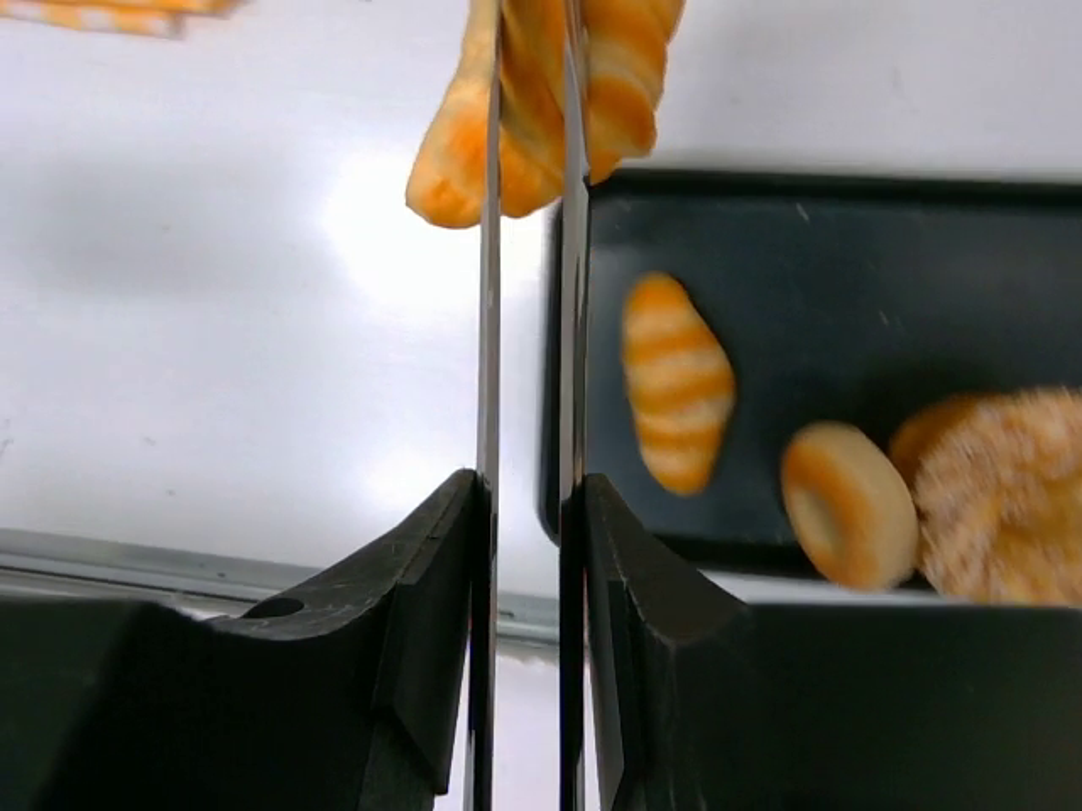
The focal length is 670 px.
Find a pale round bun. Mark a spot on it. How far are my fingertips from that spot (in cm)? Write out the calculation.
Where the fingertips would meet: pixel (529, 486), depth ~ 14.9 cm
Pale round bun: pixel (851, 511), depth ~ 34.2 cm
Forward = object depth - fingertip depth = 34.2 - 14.9 = 19.3 cm
Right of the fingertips ~ 15.9 cm
Down from the fingertips ~ 3.8 cm
Distance = sqrt(forward**2 + right**2 + down**2) = sqrt(19.3**2 + 15.9**2 + 3.8**2) = 25.3 cm
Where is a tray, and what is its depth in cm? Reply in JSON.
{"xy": [857, 299], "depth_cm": 38.9}
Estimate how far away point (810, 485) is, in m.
0.362
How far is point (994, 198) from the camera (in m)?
0.368
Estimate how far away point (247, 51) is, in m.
0.411
